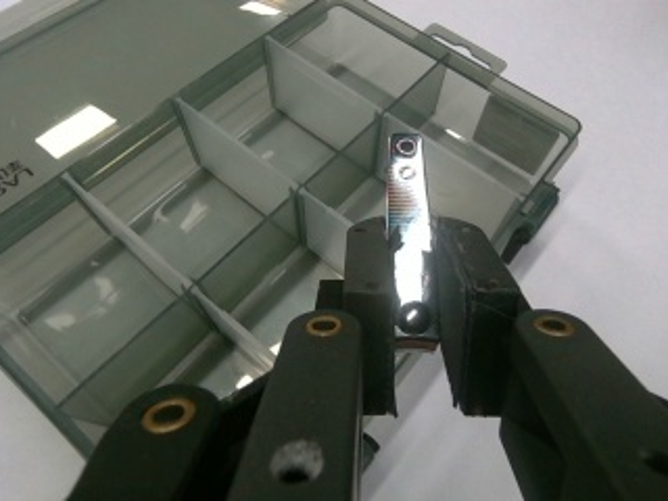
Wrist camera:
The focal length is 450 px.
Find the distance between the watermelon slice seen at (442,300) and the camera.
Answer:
No watermelon slice visible
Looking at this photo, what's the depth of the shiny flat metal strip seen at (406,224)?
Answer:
Around 105 millimetres
